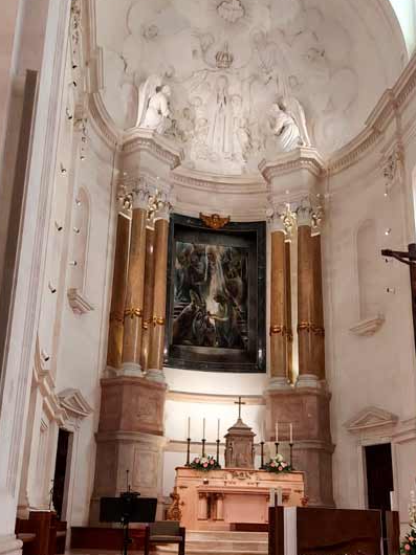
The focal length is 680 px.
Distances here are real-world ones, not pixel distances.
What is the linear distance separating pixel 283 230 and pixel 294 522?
11.4 m

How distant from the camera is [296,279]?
17972mm

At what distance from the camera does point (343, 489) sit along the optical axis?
51.7 ft

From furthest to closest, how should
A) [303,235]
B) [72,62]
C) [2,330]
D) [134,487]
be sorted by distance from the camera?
[303,235]
[134,487]
[72,62]
[2,330]

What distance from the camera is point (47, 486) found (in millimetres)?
11612

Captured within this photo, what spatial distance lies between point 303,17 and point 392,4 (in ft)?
10.0

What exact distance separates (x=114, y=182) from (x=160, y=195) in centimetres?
123

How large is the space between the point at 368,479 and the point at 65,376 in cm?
725

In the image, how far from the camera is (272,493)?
9.65m

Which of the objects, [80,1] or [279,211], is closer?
[80,1]

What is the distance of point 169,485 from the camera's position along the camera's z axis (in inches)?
624

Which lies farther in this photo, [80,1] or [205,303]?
[205,303]

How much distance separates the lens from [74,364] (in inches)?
584

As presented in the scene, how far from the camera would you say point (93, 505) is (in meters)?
14.6

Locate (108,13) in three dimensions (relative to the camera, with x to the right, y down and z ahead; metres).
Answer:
(-2.51, -6.66, 17.37)

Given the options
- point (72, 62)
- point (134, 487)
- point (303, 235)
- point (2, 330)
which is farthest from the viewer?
point (303, 235)

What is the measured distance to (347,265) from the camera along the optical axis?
17337 mm

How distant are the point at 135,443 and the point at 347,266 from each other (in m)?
6.93

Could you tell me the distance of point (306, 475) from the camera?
15.5 metres

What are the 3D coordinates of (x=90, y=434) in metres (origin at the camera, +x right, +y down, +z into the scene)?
(-2.66, 3.55, 15.25)

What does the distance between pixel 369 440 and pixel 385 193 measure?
5891 millimetres

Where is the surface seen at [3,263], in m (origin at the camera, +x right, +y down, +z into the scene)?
(-1.71, -0.12, 5.70)

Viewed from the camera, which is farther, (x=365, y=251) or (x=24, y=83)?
(x=365, y=251)
